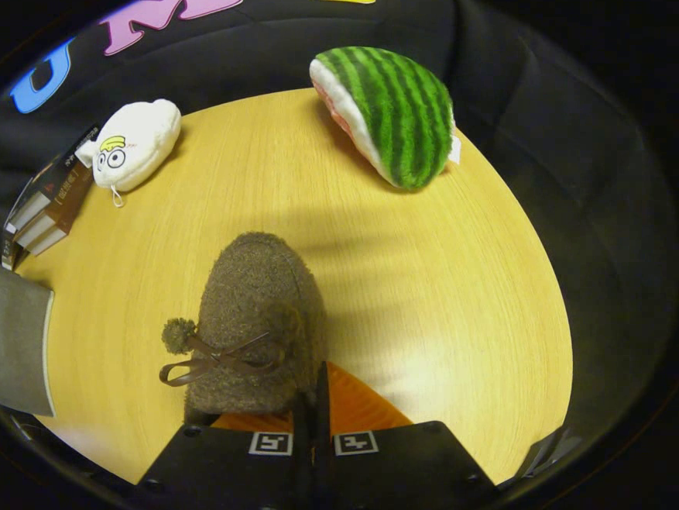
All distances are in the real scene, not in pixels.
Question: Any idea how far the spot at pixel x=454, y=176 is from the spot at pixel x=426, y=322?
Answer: approximately 20.0 cm

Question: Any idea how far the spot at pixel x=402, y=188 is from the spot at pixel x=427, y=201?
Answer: approximately 3.0 cm

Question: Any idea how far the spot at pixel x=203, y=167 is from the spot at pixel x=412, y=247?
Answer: approximately 29.3 cm

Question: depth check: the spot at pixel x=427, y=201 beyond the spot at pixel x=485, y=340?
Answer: yes

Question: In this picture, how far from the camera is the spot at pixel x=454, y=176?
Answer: approximately 26.9 cm

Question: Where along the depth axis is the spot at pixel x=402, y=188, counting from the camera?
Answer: approximately 25.1 cm

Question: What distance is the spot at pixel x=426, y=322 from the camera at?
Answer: approximately 18.7 cm

